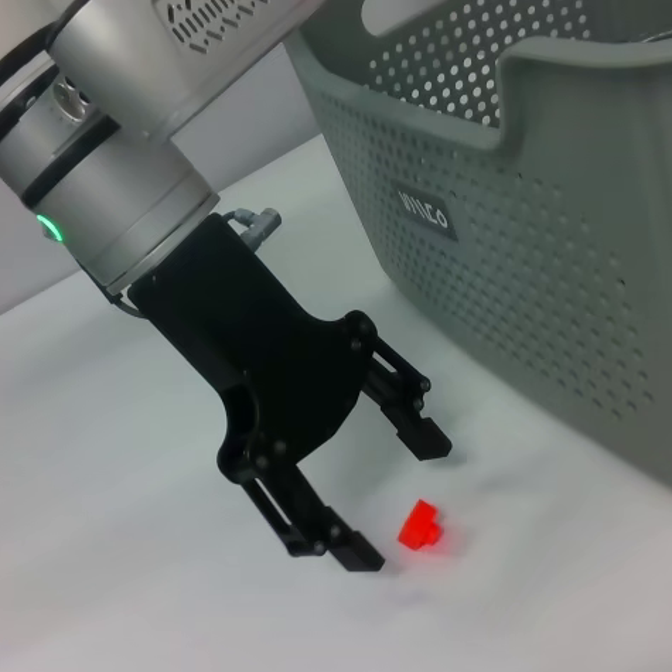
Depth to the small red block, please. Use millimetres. 368 millimetres
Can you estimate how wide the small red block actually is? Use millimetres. 15 millimetres
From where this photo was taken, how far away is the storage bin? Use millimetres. 309 millimetres
